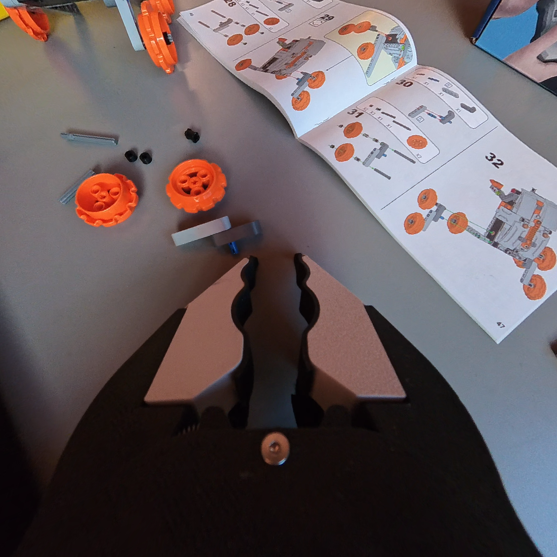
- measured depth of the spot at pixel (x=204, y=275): 15.5 centimeters
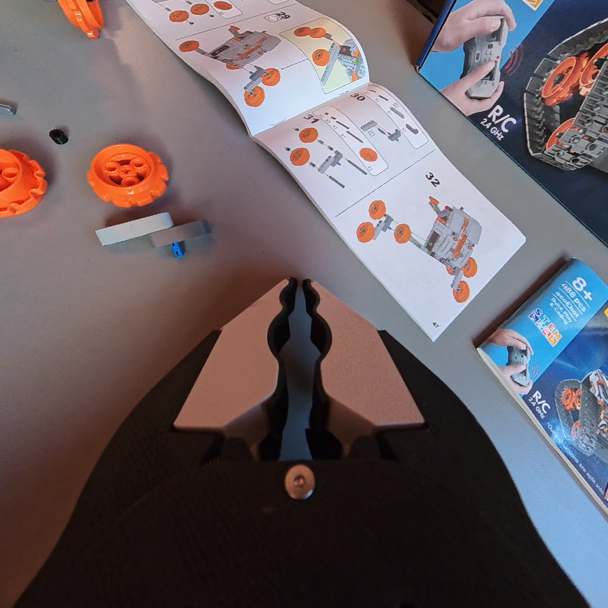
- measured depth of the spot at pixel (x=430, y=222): 18.7 centimeters
